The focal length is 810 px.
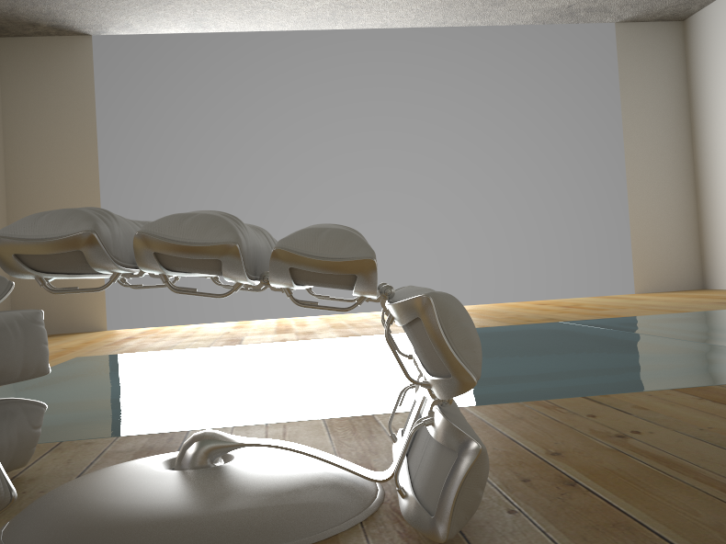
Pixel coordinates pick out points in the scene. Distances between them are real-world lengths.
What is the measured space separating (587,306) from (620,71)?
2633mm

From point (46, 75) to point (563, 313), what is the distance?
459 centimetres

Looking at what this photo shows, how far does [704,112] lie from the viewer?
7057 millimetres

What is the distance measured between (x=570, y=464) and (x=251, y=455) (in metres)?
0.51

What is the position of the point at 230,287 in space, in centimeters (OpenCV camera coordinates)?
(-22, 3, 137)

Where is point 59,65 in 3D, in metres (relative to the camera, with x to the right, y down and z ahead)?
(-2.50, -1.70, 6.72)

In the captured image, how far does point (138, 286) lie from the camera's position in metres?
1.37

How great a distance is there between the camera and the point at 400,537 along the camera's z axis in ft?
3.34

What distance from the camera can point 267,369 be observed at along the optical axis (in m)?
3.00

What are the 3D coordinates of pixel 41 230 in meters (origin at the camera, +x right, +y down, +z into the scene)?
(-0.37, -0.05, 0.95)

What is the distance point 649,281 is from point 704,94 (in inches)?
67.5

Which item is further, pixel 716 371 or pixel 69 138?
pixel 69 138

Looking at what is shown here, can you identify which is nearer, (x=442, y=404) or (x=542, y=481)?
(x=442, y=404)

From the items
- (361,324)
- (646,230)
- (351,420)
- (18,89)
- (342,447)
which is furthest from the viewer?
(646,230)

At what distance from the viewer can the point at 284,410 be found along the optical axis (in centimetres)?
205

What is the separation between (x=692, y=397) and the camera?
6.07 feet

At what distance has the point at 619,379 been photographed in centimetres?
218

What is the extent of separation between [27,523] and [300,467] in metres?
0.37

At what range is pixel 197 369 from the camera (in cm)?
317

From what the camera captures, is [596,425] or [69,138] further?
[69,138]

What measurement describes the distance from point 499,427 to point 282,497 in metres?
0.69

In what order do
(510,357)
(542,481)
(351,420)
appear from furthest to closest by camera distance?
(510,357) > (351,420) > (542,481)

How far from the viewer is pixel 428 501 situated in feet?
3.19
